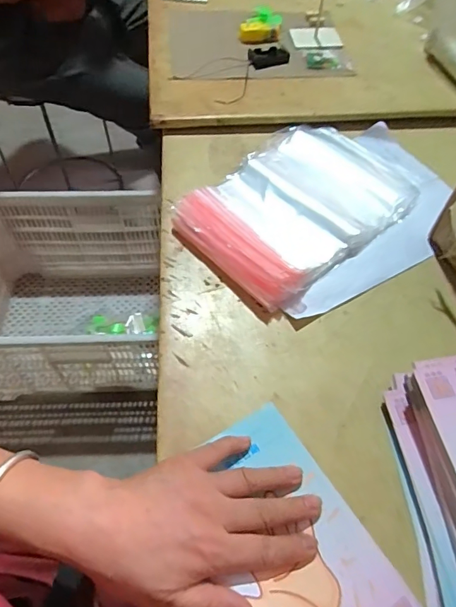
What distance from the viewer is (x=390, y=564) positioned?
0.369m

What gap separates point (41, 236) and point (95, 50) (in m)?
0.528

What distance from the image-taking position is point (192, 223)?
1.724 feet

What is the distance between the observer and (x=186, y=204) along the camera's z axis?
538 mm

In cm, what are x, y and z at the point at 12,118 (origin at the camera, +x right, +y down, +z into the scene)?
(-86.7, -74.5, 186.2)

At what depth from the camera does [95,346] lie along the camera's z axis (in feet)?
3.234

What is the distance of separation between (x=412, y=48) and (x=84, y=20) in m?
0.857

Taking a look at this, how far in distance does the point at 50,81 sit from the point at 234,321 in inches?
37.42

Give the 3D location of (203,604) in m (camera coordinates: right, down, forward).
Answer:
(-0.016, 0.203, 0.312)

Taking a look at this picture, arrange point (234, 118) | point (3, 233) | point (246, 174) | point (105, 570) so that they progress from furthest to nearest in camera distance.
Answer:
point (3, 233)
point (234, 118)
point (246, 174)
point (105, 570)

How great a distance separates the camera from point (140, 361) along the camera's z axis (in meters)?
1.080

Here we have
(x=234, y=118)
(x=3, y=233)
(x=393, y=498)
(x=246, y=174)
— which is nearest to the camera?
(x=393, y=498)

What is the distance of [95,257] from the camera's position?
1.401 meters

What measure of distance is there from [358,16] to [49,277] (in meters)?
1.106

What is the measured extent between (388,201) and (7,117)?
5.875ft

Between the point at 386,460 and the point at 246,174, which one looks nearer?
the point at 386,460

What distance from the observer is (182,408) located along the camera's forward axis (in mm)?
436

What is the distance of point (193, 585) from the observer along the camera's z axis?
12.56 inches

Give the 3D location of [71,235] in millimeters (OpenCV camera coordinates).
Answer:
(-445, -194, 1314)

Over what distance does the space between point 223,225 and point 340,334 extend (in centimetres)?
17.3

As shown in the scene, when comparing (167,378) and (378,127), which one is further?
(378,127)

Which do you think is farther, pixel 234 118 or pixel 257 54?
pixel 257 54

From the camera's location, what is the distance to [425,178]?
606 millimetres
